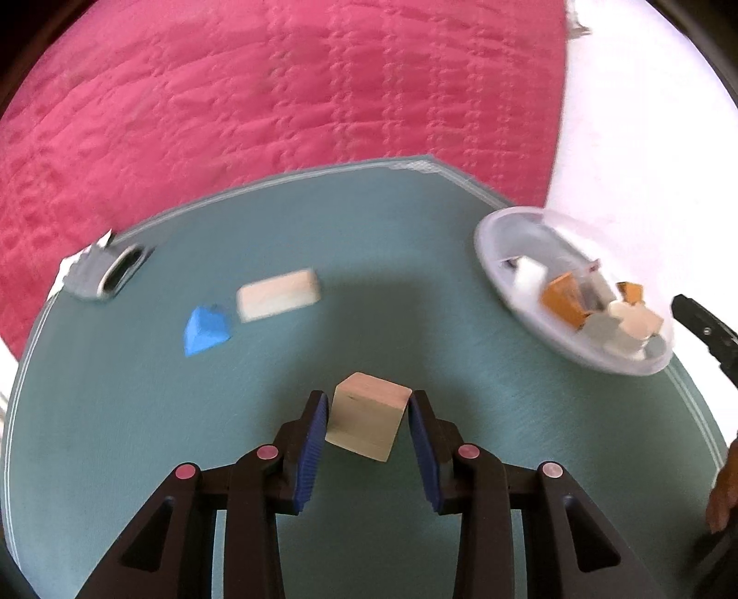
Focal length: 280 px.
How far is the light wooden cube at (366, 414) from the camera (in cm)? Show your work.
Physical size: about 3.0 cm
Edges: (332, 402), (398, 426)
Size in the image = sqrt((398 - 332)^2 + (426 - 402)^2) = 70 px
Depth = focal length * physical size / size in the image = 280 * 3.0 / 70 = 12.0 cm
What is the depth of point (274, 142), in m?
0.397
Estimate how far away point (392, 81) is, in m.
0.384
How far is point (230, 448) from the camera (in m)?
0.140
